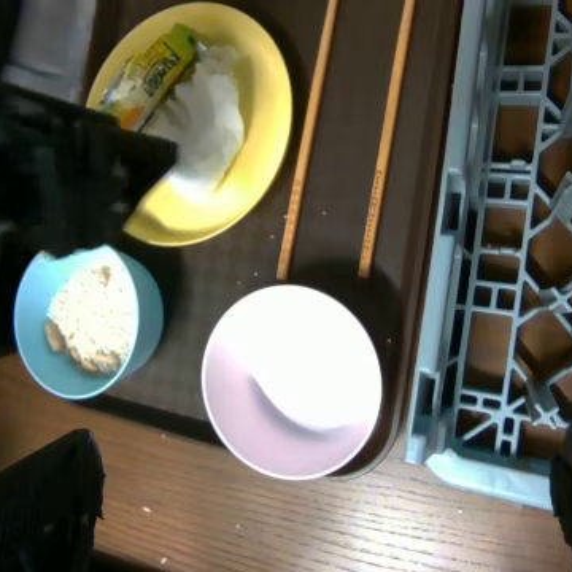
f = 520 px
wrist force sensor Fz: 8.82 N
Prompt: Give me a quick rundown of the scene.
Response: A dark tray sits on a wooden surface with a yellow bowl, a light blue bowl, a pinkish-white bowl and a pair of chopsticks on it. The yellow bowl has a crumpled white item and a yellow-green wrapper in it, and the blue one holds something pale and grainy. A grey-blue lattice plastic crate is on the right, and black gripper parts show at the edges.

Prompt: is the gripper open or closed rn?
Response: It looks open, with the black parts spread apart at the lower left and right edges.

Prompt: Along the gripper's forward direction, how far do the fingertips have left to the plate @ (232, 175)?
Response: Only counting the approach direction, the plate @ (232, 175) is forward of the fingertip plane by 31.6 cm.

Prompt: gripper has to go right for the plate @ (232, 175)? Write 1 for yes and 0 for no.
Response: 0

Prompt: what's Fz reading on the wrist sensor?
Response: Fz is reading 8.82 N.

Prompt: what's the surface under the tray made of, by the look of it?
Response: It looks like wood, going by the visible grain.

